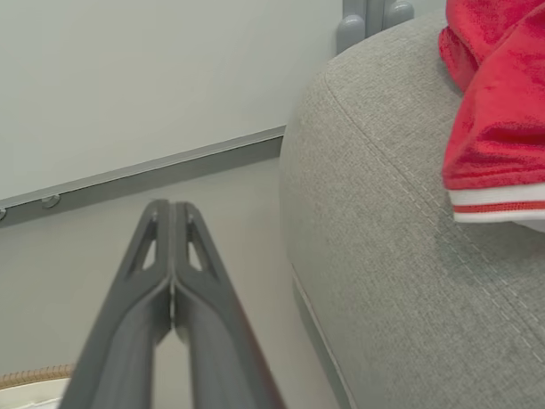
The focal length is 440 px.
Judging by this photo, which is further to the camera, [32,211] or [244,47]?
[32,211]

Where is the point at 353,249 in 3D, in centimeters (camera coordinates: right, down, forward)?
(5.2, 3.0, 31.6)

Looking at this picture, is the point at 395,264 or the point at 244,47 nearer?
the point at 395,264

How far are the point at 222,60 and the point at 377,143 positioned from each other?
0.389 metres

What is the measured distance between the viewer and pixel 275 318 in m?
0.595

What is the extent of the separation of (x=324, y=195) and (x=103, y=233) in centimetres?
49.3

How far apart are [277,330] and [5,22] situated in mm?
537

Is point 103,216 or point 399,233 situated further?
point 103,216

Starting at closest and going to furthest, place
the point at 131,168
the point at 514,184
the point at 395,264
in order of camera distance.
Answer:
the point at 514,184
the point at 395,264
the point at 131,168

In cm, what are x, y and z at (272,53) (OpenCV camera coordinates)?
(0.0, -22.1, 65.6)

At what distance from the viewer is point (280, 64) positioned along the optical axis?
2.206 ft

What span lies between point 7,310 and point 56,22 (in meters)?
0.443

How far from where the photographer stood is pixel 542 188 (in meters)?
0.202

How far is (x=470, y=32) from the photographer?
0.903 feet

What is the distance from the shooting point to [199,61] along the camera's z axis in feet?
2.056

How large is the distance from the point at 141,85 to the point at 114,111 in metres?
0.060

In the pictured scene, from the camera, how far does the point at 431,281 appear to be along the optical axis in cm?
26.2

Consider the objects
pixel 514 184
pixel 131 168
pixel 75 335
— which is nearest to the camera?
pixel 514 184

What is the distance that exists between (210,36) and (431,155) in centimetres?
41.8

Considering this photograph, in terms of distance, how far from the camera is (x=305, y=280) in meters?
0.443

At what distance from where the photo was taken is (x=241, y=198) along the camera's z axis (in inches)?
29.48

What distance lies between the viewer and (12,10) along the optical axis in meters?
0.493

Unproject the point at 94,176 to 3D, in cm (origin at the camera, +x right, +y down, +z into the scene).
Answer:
(-30.0, -4.5, 70.9)
